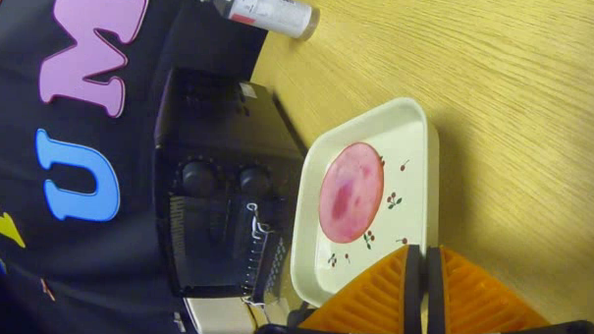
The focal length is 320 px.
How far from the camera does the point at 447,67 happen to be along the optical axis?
0.22 m

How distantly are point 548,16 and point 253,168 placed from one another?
1.053 feet

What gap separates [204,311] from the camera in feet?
2.19

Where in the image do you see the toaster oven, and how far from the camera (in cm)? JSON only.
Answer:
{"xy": [223, 187], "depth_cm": 36.4}

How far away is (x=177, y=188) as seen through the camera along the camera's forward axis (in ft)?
1.13

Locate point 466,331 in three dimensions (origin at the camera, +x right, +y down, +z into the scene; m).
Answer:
(0.043, 0.059, 0.075)

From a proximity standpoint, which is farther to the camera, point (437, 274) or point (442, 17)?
point (442, 17)

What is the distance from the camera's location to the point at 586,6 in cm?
11.0

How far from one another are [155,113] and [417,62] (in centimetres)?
76.2

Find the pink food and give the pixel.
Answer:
(351, 191)

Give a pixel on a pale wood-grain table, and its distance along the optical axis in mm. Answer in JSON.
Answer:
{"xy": [553, 30], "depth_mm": 136}

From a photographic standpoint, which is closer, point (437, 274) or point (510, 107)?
point (437, 274)

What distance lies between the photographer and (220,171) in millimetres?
349

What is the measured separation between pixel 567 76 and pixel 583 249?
0.12 meters

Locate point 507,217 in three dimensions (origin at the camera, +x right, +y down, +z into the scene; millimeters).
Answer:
(129, 42, 172)

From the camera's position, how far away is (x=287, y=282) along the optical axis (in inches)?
18.91

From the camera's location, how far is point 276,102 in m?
0.56

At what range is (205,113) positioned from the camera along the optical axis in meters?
0.39

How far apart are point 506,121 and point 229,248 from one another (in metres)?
0.39
